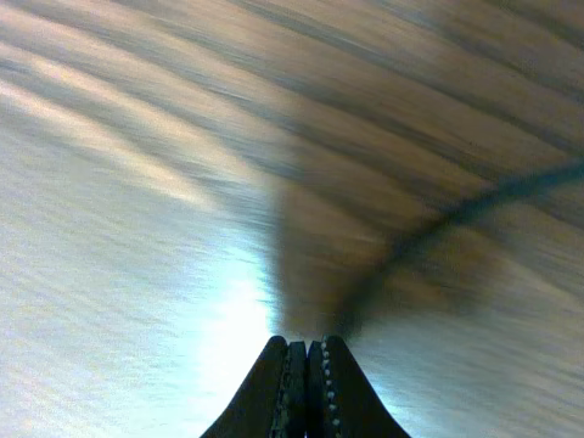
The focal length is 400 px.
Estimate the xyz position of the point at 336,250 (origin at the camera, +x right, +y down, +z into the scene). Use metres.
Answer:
(0.011, 0.008, 0.100)

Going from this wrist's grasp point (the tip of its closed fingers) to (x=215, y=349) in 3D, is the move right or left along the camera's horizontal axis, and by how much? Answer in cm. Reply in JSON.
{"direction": "left", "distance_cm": 2.4}

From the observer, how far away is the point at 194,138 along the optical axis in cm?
10.2

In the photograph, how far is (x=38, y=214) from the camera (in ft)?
0.384

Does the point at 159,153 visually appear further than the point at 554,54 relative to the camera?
Yes

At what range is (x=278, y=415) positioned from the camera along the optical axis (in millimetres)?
61

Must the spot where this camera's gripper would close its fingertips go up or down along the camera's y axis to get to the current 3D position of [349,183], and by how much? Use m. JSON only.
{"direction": "up", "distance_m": 0.043}

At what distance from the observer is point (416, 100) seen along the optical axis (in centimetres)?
8.8

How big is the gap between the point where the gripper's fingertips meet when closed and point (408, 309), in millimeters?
29

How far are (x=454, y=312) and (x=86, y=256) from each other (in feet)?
0.336

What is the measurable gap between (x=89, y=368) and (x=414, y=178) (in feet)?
0.369

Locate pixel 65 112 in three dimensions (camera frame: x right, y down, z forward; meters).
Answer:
(-0.061, -0.029, 0.108)

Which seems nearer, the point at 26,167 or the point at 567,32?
the point at 567,32

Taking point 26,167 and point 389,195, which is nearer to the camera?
point 389,195

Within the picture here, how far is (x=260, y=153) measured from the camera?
0.324 ft

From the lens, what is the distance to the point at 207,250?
0.107 m

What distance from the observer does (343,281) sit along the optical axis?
3.97 inches

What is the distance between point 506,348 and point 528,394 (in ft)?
0.045

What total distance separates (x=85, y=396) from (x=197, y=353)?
0.044 m

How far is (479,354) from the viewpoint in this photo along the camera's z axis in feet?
0.318

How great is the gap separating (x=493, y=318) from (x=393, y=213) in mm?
36

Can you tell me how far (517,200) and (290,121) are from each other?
5.6 cm

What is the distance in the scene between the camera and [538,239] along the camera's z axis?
88 millimetres

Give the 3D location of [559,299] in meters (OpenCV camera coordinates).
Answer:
(0.063, 0.019, 0.090)

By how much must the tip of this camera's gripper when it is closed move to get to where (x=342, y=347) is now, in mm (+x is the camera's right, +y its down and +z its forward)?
(8, -8, -16)
